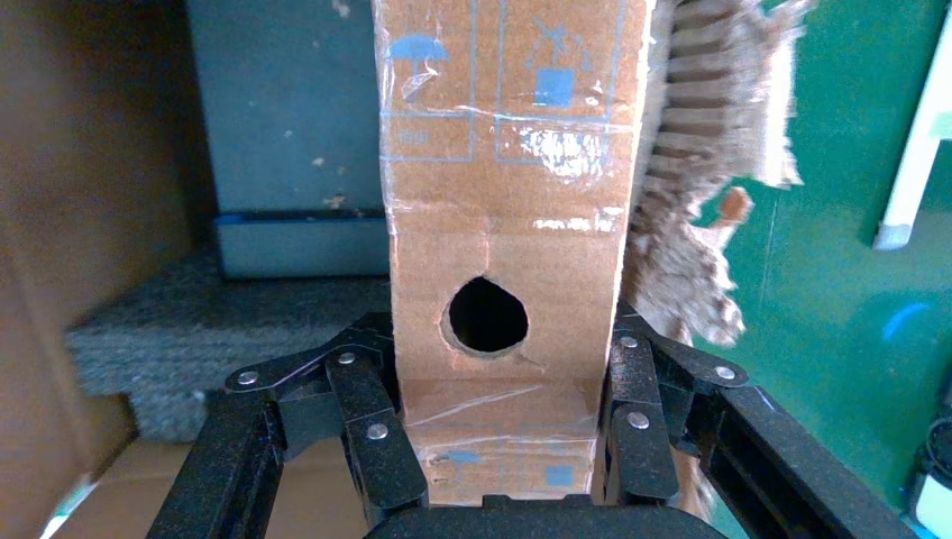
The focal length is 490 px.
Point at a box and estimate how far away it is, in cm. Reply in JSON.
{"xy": [510, 75], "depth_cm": 9.3}
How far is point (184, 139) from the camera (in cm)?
36.5
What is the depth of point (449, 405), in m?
0.118
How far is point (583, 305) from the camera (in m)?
0.109
